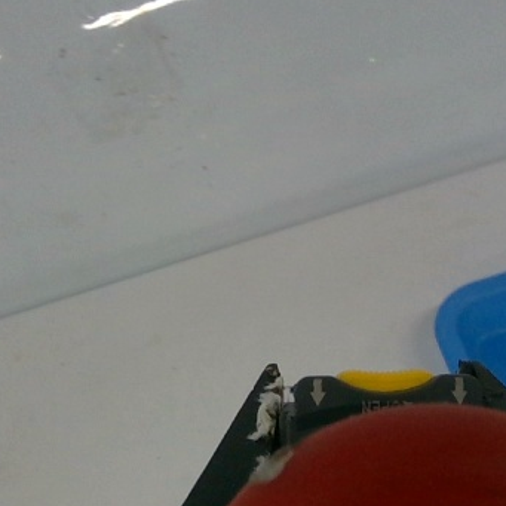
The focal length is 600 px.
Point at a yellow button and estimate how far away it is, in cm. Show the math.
Position in the image: (385, 382)
Endpoints: (343, 382), (429, 380)
Apparent size = √((429 - 343)² + (382 - 380)²) = 86 px
Physical size ≈ 1.3 cm
Distance from the camera = focal length · physical size / apparent size = 600 · 1.3 / 86 = 9.1 cm
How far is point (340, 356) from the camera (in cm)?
40.2
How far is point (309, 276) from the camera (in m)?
0.463
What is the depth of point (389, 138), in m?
0.513
